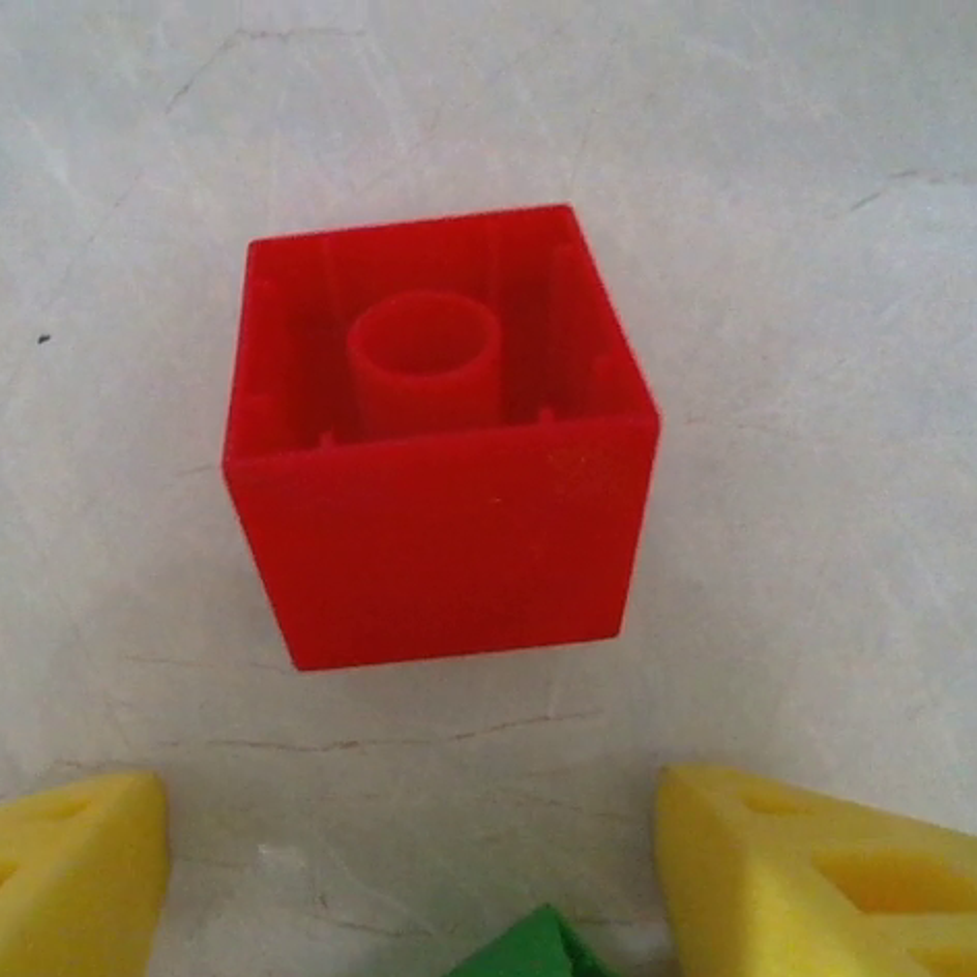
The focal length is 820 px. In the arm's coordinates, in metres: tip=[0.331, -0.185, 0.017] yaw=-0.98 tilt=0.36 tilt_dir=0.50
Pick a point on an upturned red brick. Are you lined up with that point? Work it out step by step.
Upturned red brick: pixel (441, 497)
Where the gripper would land: (409, 806)
Offset right in the picture ≈ 0.001 m
Offset up in the picture ≈ 0.038 m
Picture right, in the arm's axes = (cos(yaw), sin(yaw)) = (cos(-0.98), sin(-0.98)) = (0.557, -0.830)
Picture up, in the arm's axes = (-sin(yaw), cos(yaw)) = (0.830, 0.557)
Move = offset right · picture right + offset up · picture up = 0.001 · (0.557, -0.830) + 0.038 · (0.830, 0.557) = (0.032, 0.020) m
New position = tip + move = (0.331, -0.185) + (0.032, 0.020) = (0.363, -0.165) m
Length of the move = √(0.032² + 0.020²) = 0.038 m
Lined up (within 0.02 m)? 0.038 ≥ 0.02, so no
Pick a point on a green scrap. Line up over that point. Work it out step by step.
Green scrap: pixel (549, 955)
Where the gripper would land: (409, 806)
Offset right in the picture ≈ 0.014 m
Offset up in the picture ≈ -0.013 m
Picture right, in the arm's axes = (cos(yaw), sin(yaw)) = (cos(-0.98), sin(-0.98)) = (0.557, -0.830)
Picture up, in the arm's axes = (-sin(yaw), cos(yaw)) = (0.830, 0.557)
Move = offset right · picture right + offset up · picture up = 0.014 · (0.557, -0.830) + (-0.013) · (0.830, 0.557) = (-0.003, -0.019) m
New position = tip + move = (0.331, -0.185) + (-0.003, -0.019) = (0.328, -0.204) m
Length of the move = √((-0.003)² + (-0.019)²) = 0.019 m
Lined up to begin with (within 0.02 m)? 0.019 < 0.02, so yes
